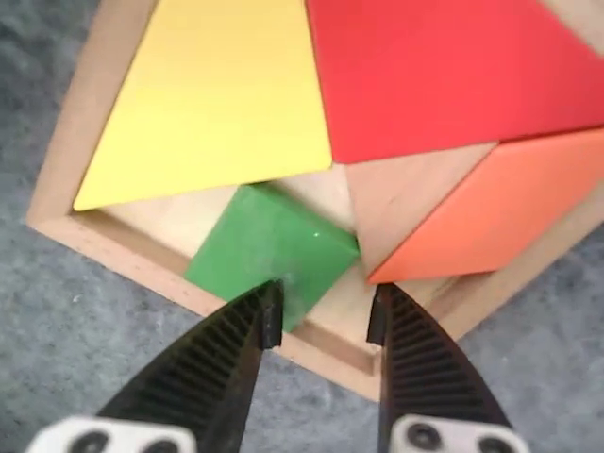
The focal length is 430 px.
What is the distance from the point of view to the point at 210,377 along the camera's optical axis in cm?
8.8

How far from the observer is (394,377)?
0.088 meters

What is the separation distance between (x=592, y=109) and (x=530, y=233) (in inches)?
1.25

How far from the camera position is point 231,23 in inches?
3.54

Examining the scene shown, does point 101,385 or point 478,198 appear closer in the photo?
point 478,198

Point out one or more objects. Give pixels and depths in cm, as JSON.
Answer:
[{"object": "red triangle", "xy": [444, 66], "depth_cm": 9.0}, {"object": "yellow triangle", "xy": [212, 94], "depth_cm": 9.8}, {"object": "green square", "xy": [269, 249], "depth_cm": 11.9}, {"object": "orange parallelogram", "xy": [491, 212], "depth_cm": 10.6}]

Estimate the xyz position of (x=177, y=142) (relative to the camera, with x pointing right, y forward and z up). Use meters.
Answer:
(-0.029, 0.104, 0.019)

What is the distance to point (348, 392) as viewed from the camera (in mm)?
153

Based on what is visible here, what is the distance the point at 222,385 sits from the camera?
3.42 inches

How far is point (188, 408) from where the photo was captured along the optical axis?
8.1 cm

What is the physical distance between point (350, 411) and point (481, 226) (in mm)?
89

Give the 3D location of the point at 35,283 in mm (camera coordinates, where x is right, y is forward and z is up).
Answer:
(-84, 138, -20)

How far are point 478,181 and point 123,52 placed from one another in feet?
0.282

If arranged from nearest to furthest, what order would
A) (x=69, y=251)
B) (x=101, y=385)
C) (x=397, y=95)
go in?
1. (x=397, y=95)
2. (x=69, y=251)
3. (x=101, y=385)

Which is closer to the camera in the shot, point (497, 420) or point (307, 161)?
point (497, 420)

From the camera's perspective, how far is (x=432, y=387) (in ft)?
0.280

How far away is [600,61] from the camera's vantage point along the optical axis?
0.088 m

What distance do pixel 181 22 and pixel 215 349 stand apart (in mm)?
71
